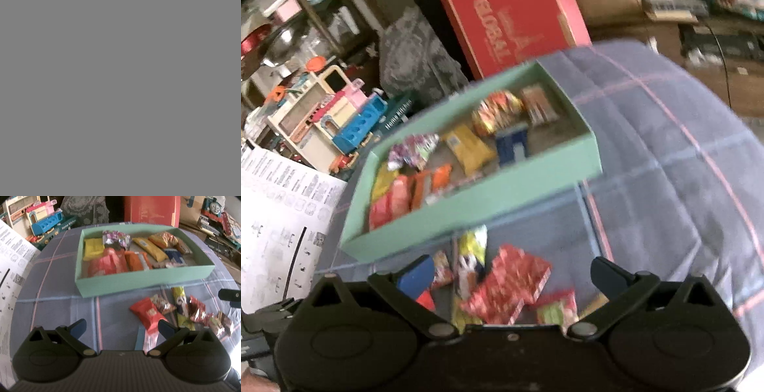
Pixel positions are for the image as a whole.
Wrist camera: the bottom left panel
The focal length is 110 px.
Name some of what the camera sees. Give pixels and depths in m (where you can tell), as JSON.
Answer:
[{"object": "shiny red pack", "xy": [197, 310], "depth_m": 0.197}, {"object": "white instruction sheet", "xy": [10, 259]}, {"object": "toy train", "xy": [213, 206]}, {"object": "mint green box", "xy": [135, 285], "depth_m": 0.238}, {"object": "yellow pack", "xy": [180, 304], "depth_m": 0.213}]

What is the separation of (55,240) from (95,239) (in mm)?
227

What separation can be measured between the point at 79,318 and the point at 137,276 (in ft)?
0.469

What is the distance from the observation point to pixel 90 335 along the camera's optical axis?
0.629 ft

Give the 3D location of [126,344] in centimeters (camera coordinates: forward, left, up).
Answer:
(18.5, -0.9, -9.3)

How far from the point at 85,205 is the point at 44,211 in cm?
36.1

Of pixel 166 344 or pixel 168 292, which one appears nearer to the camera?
pixel 166 344

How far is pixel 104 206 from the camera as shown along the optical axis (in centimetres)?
69.4

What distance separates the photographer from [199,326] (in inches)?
7.87

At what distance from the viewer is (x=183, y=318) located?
0.199m

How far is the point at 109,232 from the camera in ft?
1.029

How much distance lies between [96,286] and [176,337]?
174 millimetres

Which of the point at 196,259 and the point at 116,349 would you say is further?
the point at 196,259

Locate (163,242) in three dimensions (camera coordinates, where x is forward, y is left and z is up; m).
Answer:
(0.321, -0.135, 0.162)

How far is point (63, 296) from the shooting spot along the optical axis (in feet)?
0.779

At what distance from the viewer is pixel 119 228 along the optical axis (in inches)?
13.54

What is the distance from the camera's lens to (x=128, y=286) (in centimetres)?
23.6

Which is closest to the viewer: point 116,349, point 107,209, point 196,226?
point 116,349
